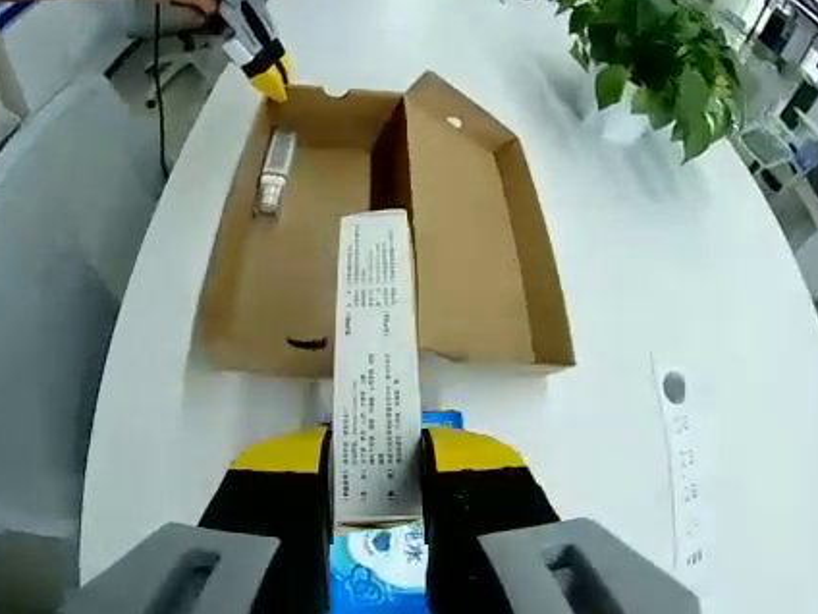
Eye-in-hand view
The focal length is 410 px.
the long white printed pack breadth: 2.6 cm.
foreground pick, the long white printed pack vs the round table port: The long white printed pack.
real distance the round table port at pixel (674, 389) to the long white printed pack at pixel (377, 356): 42.8 cm.
